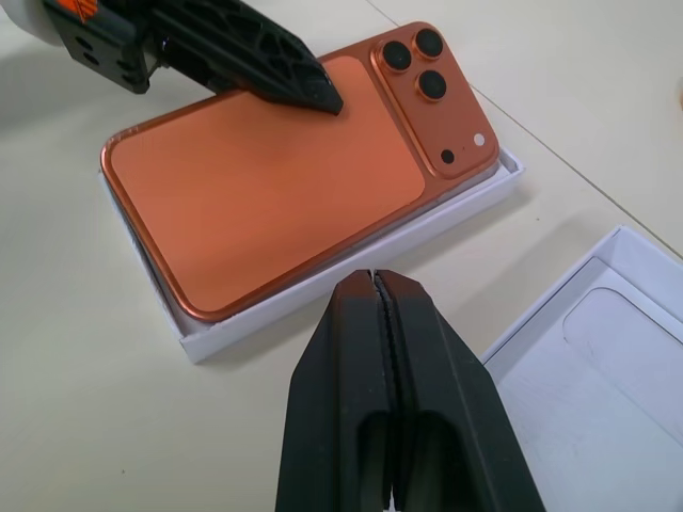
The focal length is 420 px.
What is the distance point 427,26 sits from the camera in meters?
0.203

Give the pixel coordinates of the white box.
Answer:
(337, 274)

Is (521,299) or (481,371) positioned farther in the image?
(521,299)

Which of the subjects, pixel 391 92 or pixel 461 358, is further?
pixel 391 92

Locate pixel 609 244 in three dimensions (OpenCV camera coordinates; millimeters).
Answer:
(137, -5, 208)

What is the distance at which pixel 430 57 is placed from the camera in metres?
0.199

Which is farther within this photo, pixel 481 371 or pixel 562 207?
pixel 562 207

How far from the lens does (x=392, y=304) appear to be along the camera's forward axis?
0.077 m

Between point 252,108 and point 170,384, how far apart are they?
113 mm

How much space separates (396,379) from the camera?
64mm

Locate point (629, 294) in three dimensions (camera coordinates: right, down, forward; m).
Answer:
(0.143, 0.019, 0.204)

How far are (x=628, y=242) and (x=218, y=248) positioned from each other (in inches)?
7.71

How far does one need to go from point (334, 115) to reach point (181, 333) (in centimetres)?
10.8

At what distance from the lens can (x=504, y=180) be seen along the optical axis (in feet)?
0.726

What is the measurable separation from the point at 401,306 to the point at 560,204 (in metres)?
0.201

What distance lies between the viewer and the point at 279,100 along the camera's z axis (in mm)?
166

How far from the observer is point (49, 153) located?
0.730 feet

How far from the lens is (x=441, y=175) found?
194 millimetres
